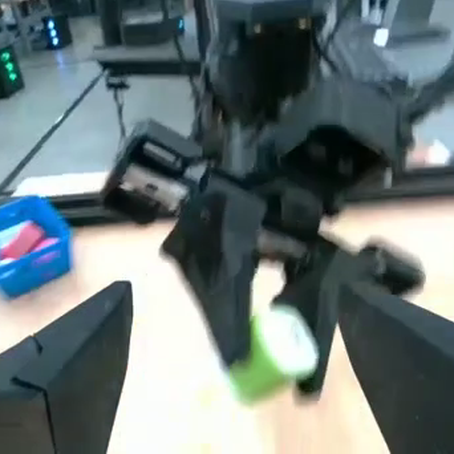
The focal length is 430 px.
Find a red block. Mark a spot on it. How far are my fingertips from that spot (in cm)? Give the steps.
Where the fingertips would meet: pixel (233, 294), depth ~ 11.0 cm
Red block: pixel (20, 247), depth ~ 53.5 cm
Forward = object depth - fingertip depth = 53.5 - 11.0 = 42.5 cm
Right of the fingertips ~ -22.5 cm
Down from the fingertips ~ 1.6 cm
Distance = sqrt(forward**2 + right**2 + down**2) = sqrt(42.5**2 + (-22.5)**2 + 1.6**2) = 48.1 cm
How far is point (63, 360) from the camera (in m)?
0.07
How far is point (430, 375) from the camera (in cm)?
7.0
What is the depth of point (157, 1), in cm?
95.6
